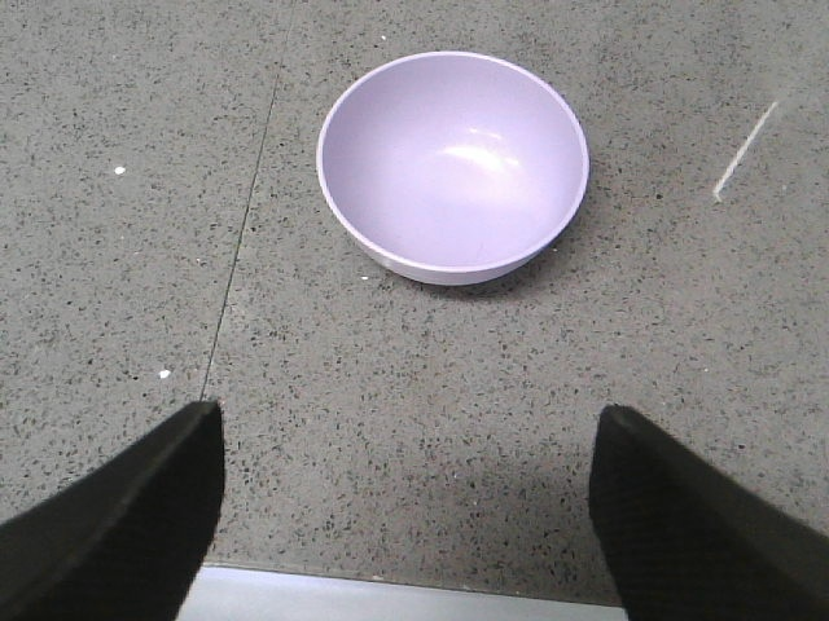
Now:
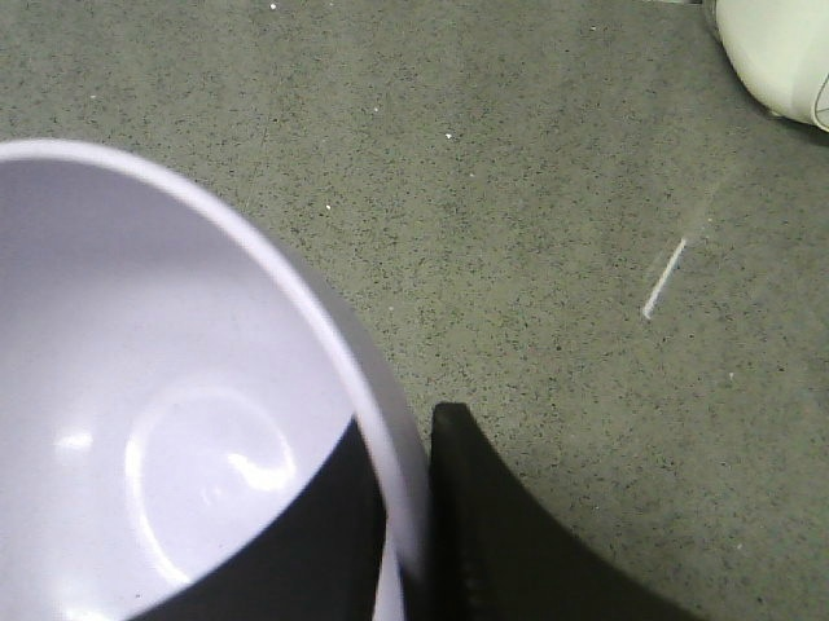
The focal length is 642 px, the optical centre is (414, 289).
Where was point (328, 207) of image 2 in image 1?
[383, 36]
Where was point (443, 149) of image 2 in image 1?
out of view
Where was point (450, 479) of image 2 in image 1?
on the gripper
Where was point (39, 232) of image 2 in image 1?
out of view
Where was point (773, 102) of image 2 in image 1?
out of view
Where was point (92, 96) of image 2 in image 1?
out of view
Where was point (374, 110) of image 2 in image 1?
out of view
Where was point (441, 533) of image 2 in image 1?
on the gripper
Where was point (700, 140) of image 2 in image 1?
out of view
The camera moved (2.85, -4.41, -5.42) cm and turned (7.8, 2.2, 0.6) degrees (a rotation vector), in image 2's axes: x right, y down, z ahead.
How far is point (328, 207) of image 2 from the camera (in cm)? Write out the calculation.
In image 1: (383, 36)
Lens distortion: small
Corrected for the turn = (383, 36) rotated by (-7.8, -2.2, -0.6) degrees = (358, 132)
Parallax in y = 132 − 207 = -75 px
Pixels from centre = 132 − 289 = -157 px
Depth = (focal length × move down − pixels from centre × move ahead) / parallax = (642 × (-4.41) − (-157) × (-5.42)) / (-75) = (-2831.22 − 850.94) / (-75) = -3682.16 / (-75) = 49.1 cm
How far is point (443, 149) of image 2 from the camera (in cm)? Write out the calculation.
In image 1: out of view, so can't triangulate
Estimated depth ≈ 53.6 cm
